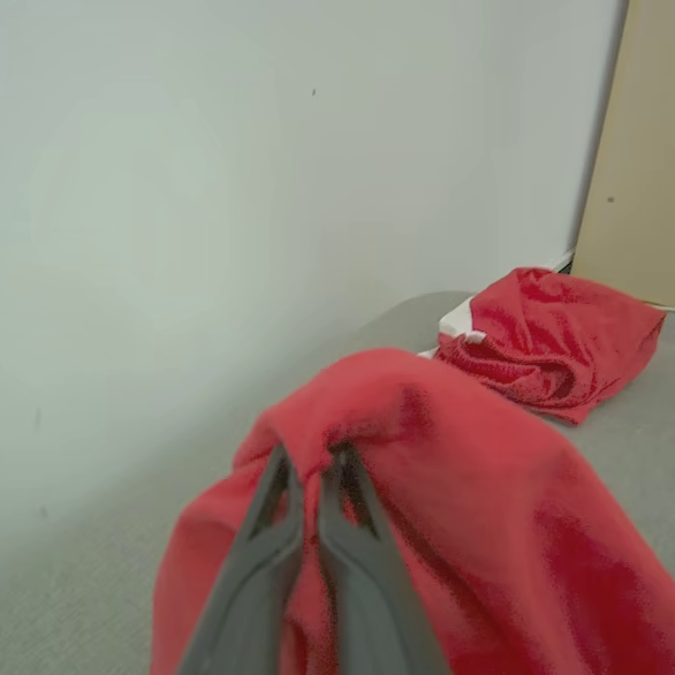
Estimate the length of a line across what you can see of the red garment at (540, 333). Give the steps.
Physical size ≈ 14.1 cm
Edges: (470, 301), (634, 377)
Apparent size = √((634 - 470)² + (377 - 301)²) = 181 px
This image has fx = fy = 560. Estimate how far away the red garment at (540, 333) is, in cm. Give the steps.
Depth = focal length · physical size / apparent size = 560 · 14.1 / 181 = 43.6 cm
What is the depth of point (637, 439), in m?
0.395
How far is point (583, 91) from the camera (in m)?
1.124
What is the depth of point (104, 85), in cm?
41.6
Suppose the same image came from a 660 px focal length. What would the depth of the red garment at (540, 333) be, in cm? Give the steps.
Depth = focal length · physical size / apparent size = 660 · 14.1 / 181 = 51.4 cm
